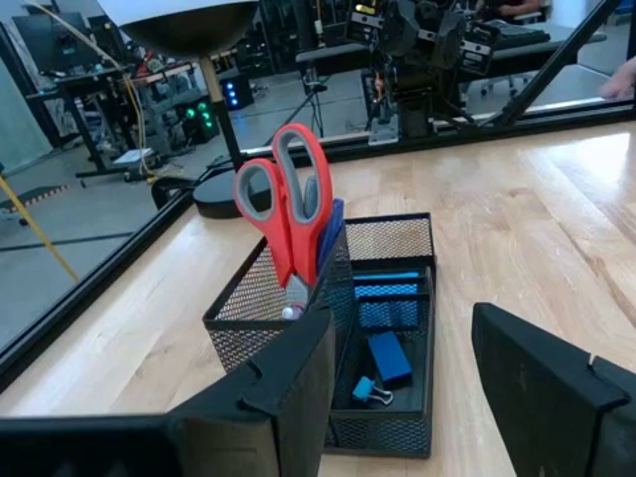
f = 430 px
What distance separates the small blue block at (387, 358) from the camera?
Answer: 0.300 meters
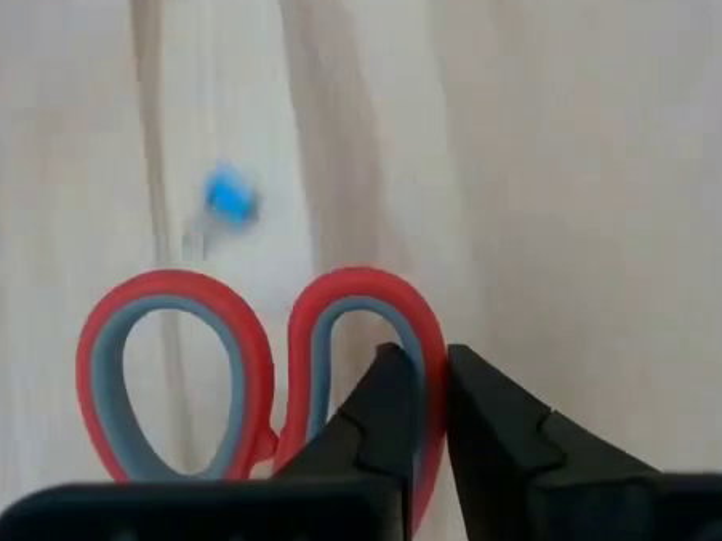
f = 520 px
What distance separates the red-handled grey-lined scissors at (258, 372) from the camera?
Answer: 0.108 meters
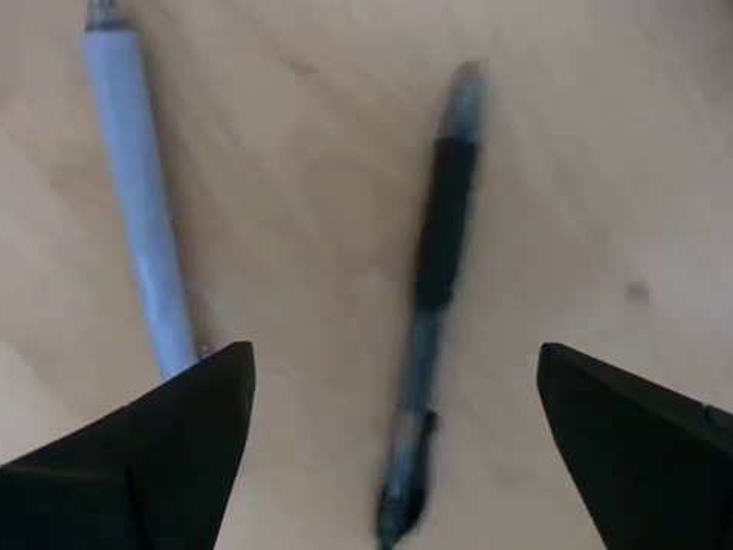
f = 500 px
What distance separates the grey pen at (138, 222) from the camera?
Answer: 0.114 meters
